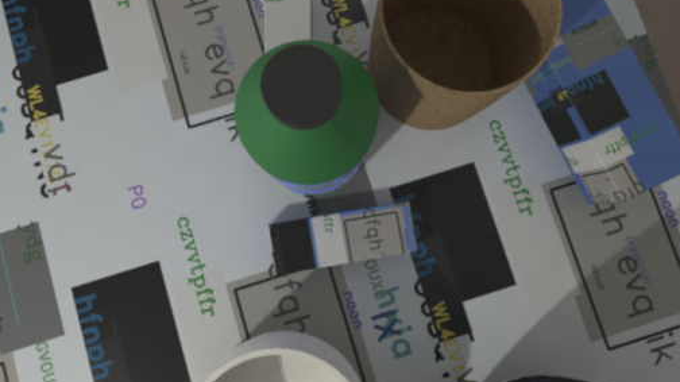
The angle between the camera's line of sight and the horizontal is 87 deg.
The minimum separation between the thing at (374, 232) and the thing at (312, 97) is 1.3 cm.
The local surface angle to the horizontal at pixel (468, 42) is 0 deg.
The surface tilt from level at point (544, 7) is 90 deg.
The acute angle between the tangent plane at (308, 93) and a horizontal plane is 0 deg.
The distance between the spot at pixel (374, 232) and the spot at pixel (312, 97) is 16.7 cm.
